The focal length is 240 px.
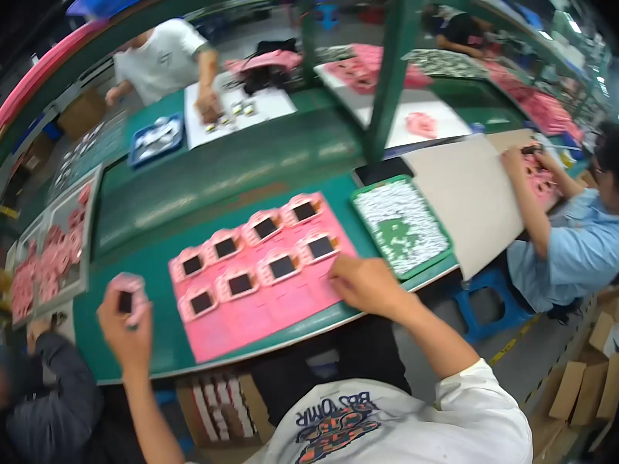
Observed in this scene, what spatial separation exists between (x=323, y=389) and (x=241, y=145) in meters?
0.709

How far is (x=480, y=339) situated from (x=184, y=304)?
4.317ft

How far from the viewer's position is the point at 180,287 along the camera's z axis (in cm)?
43.1

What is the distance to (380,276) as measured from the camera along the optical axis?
358 mm

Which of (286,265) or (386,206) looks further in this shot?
(386,206)

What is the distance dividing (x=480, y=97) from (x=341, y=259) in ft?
4.242

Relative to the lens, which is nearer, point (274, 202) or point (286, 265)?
point (286, 265)

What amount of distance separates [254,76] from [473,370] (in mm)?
1071

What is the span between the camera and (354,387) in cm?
46.1

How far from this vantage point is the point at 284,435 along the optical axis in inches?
14.02

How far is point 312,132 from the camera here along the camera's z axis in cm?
66.1

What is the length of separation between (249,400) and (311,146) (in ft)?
3.417

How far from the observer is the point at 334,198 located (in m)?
0.519

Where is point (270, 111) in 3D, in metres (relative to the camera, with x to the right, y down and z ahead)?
(-0.123, -0.389, 0.693)

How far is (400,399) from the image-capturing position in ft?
1.311

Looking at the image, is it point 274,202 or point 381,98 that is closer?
point 381,98

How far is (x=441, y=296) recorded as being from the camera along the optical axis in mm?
1144

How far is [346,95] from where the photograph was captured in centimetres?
66.5

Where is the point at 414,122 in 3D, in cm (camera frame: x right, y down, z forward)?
(29.3, -30.6, 56.8)

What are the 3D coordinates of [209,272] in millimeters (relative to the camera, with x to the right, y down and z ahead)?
(-199, 79, 442)

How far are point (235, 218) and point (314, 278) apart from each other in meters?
0.218
